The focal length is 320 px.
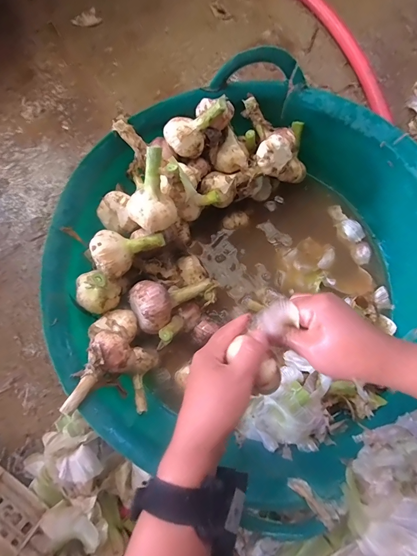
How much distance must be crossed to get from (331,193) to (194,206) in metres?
0.252

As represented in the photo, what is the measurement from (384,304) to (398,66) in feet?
1.916

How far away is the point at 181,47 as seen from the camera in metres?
0.756

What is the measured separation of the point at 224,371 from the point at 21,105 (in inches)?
28.20

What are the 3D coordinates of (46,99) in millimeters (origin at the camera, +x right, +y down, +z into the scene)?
(-339, -374, 676)

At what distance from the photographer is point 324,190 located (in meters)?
0.557

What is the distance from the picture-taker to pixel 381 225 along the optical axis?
525mm

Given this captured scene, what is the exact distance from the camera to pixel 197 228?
1.754 feet

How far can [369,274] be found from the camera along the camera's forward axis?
52.1 centimetres

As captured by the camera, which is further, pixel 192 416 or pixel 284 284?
pixel 284 284

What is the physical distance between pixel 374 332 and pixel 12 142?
0.719m

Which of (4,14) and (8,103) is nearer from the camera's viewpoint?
(8,103)

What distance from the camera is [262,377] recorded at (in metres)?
0.289

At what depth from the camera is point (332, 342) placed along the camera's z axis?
0.895ft

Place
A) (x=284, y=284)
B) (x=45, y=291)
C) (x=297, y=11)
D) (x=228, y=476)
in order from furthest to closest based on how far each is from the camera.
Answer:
(x=297, y=11) → (x=284, y=284) → (x=45, y=291) → (x=228, y=476)

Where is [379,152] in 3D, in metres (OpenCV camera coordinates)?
(0.256, -0.187, 0.483)

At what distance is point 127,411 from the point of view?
0.384 m

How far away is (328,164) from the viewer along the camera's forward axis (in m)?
0.538

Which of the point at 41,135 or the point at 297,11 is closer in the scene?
the point at 41,135

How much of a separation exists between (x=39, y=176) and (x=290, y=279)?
50.4 cm

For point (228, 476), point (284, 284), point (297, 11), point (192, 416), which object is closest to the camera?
point (192, 416)

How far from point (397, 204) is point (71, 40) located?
76.0 centimetres

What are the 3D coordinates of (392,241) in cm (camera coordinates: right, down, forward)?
(29.4, -5.8, 51.2)
